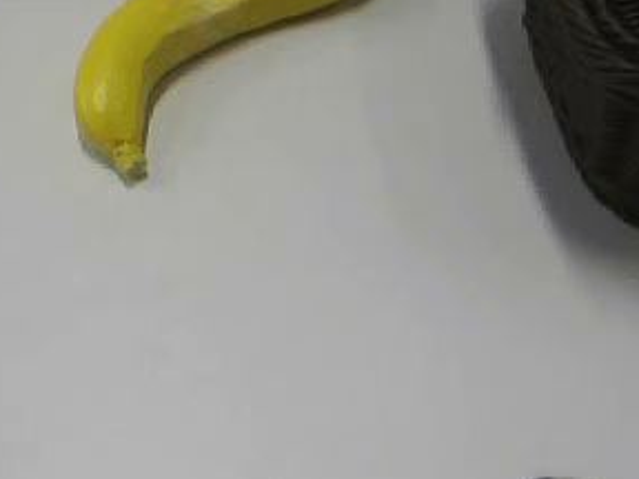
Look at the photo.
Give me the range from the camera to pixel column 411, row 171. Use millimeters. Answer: 483 mm
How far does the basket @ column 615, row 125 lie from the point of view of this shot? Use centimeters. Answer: 40.8 cm
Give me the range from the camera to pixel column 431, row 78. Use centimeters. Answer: 52.4 cm
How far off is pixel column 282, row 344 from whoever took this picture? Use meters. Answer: 0.417 m
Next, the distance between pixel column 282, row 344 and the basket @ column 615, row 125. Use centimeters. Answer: 14.6 cm
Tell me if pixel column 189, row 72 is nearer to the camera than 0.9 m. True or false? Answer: true
